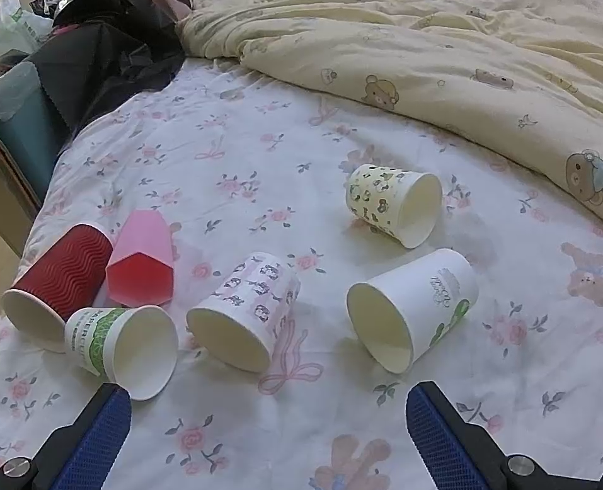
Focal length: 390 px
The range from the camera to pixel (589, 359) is 22.4cm.
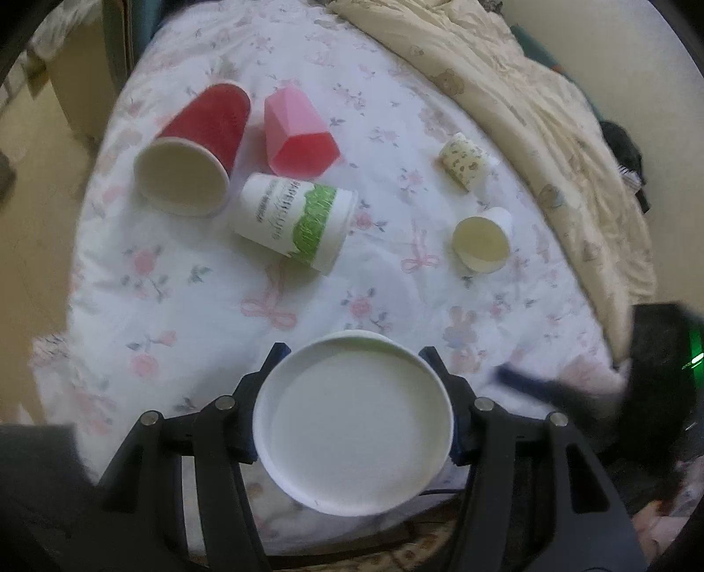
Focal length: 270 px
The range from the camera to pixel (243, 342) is 19.1cm.
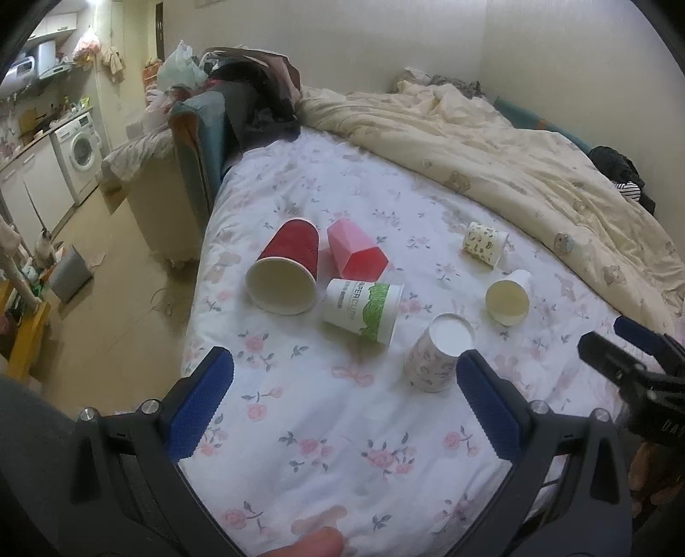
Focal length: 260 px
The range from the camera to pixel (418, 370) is 25.9cm.
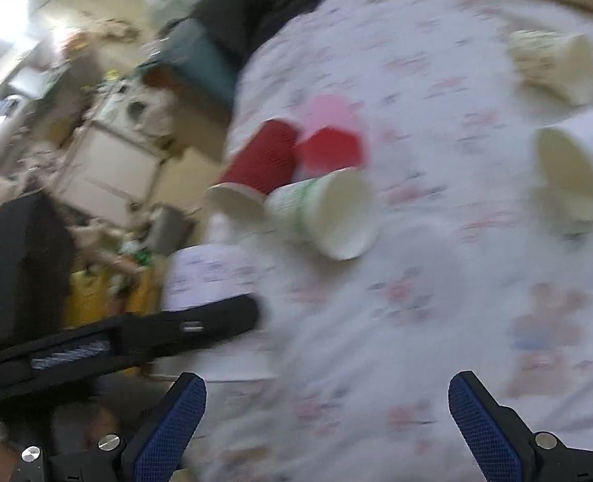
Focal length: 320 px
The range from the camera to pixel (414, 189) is 26.4cm.
